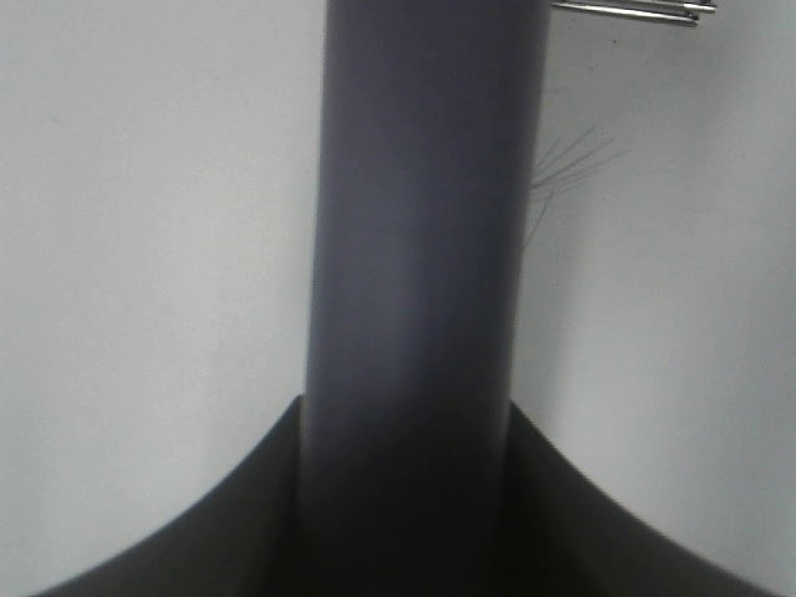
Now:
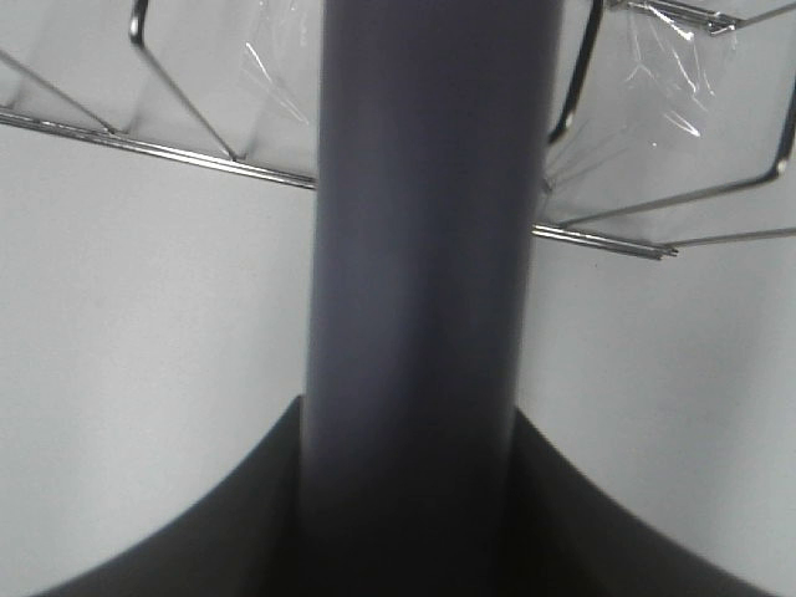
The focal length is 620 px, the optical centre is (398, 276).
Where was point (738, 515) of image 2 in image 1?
[787, 325]
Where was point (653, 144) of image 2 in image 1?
out of view
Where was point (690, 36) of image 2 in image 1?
out of view
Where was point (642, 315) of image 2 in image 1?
[672, 94]
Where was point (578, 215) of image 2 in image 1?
out of view
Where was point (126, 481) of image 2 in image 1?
[112, 309]
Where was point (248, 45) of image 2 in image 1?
out of view
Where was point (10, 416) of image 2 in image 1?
out of view
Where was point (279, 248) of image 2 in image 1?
[242, 42]
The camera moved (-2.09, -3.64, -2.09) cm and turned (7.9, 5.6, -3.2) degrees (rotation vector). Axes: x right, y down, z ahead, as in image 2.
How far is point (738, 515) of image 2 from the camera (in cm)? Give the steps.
In image 1: (787, 325)
Lens distortion: small
Corrected for the turn = (787, 325) rotated by (-7.9, -5.6, 3.2) degrees = (709, 427)
Disparity in y = 427 - 515 = -88 px
Pixels from centre = 427 - 276 = 151 px
Depth = (focal length · move down - pixels from centre · move ahead) / disparity = (620 · (-3.64) - 151 · (-2.09)) / (-88) = (-2256.8 - (-315.59)) / (-88) = -1941.21 / (-88) = 22.1 cm
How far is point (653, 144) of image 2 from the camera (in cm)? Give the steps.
In image 1: out of view, so can't triangulate
Depth by eye ≈ 21.3 cm
